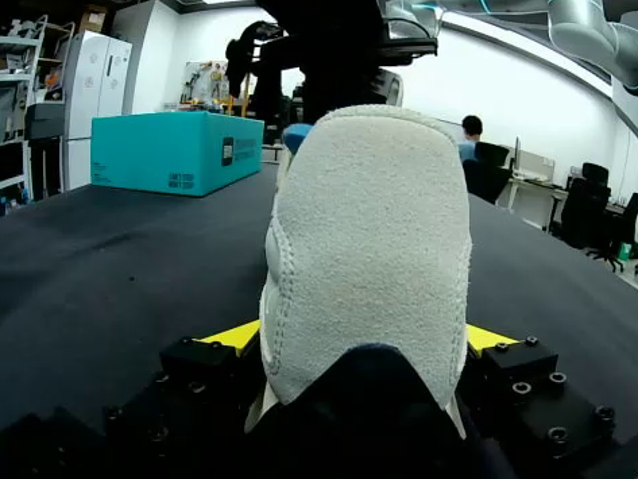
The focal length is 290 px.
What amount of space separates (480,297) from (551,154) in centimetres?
405.0

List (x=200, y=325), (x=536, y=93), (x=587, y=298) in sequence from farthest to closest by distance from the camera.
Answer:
1. (x=536, y=93)
2. (x=587, y=298)
3. (x=200, y=325)

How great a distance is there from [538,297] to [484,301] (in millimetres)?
71

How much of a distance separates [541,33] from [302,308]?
4.02m

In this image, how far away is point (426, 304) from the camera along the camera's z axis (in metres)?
0.07

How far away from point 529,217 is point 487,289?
3630 millimetres

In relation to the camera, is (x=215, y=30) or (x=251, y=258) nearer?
(x=251, y=258)

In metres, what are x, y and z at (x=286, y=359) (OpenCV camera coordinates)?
(-0.010, 0.034, 0.077)

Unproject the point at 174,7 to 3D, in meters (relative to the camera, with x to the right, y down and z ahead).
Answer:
(-2.085, -2.924, 2.453)

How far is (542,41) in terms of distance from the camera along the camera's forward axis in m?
1.94

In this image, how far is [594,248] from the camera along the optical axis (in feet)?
7.18

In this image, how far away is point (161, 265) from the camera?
0.22 meters

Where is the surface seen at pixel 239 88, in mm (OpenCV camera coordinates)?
(-737, -1282, 2167)

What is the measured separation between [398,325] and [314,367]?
26 millimetres

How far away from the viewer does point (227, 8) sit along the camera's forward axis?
2618mm

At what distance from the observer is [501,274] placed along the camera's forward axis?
10.27 inches

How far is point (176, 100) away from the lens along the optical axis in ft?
9.92

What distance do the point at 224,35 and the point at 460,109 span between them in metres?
3.05

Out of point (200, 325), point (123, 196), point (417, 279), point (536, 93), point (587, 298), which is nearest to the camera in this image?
point (417, 279)

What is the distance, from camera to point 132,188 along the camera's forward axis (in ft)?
1.46

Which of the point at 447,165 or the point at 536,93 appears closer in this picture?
the point at 447,165

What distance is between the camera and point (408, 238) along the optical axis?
0.249ft

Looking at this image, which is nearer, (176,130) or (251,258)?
(251,258)
